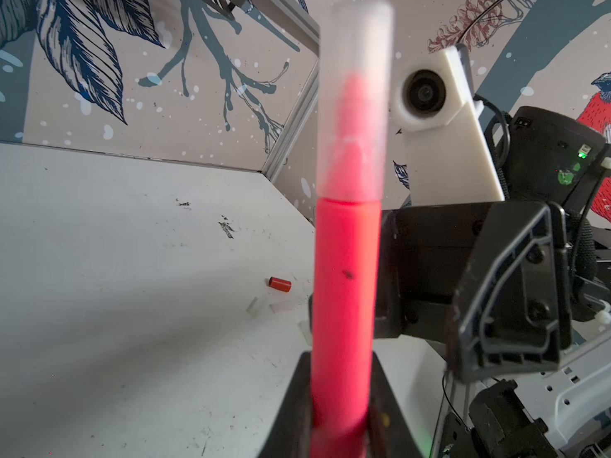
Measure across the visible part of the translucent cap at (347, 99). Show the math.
Physical span ~ 1.4 cm
Edge pixels: (319, 98), (388, 101)
Apparent span = sqrt((388 - 319)**2 + (101 - 98)**2) = 69 px
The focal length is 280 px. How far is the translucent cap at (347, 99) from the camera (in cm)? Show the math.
Distance from the camera = focal length * physical span / apparent span = 280 * 1.4 / 69 = 5.7 cm
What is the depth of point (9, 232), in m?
0.320
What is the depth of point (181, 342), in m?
0.332
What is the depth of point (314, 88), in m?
0.852
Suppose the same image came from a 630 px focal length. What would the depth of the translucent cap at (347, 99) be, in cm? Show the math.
Distance from the camera = focal length * physical span / apparent span = 630 * 1.4 / 69 = 12.8 cm
